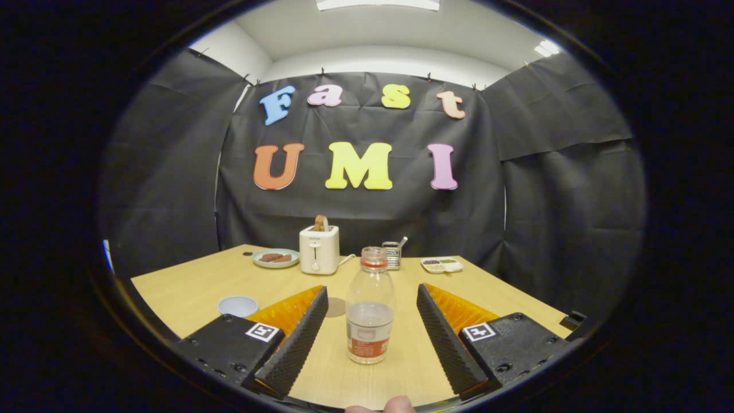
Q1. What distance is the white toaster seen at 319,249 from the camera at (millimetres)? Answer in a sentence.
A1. The white toaster seen at 319,249 sits 559 mm from the camera.

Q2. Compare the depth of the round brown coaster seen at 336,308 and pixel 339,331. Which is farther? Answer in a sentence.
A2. Ranking the round brown coaster seen at 336,308 and pixel 339,331 by depth, the farther comes out as the round brown coaster seen at 336,308.

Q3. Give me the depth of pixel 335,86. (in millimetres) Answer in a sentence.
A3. In this image, the depth of pixel 335,86 is roughly 1016 mm.

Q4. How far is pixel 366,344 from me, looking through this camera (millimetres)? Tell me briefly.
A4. The distance between the lens and pixel 366,344 is 176 mm.

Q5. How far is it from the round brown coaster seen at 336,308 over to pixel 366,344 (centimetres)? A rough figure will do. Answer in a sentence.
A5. A straight line from the round brown coaster seen at 336,308 to pixel 366,344 would be 19 cm long.

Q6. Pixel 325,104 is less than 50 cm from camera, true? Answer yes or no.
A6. no

